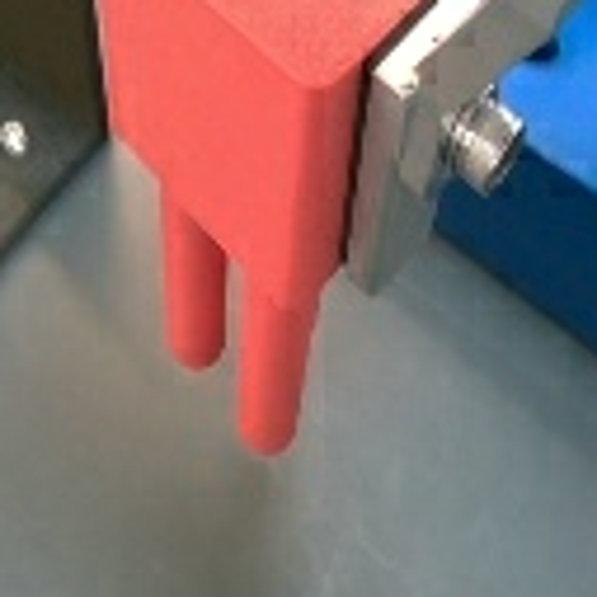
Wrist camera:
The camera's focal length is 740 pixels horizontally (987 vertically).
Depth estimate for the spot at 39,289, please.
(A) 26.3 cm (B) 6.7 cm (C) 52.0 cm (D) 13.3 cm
(A)
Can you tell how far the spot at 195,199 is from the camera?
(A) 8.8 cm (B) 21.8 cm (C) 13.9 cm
(C)
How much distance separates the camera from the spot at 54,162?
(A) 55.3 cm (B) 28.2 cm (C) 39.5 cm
(B)
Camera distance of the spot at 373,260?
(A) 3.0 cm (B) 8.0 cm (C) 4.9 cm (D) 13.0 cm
(D)
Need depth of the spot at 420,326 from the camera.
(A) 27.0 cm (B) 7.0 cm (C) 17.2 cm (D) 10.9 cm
(A)
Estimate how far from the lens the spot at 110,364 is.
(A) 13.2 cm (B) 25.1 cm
(B)
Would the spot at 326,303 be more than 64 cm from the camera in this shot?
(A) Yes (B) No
(B)
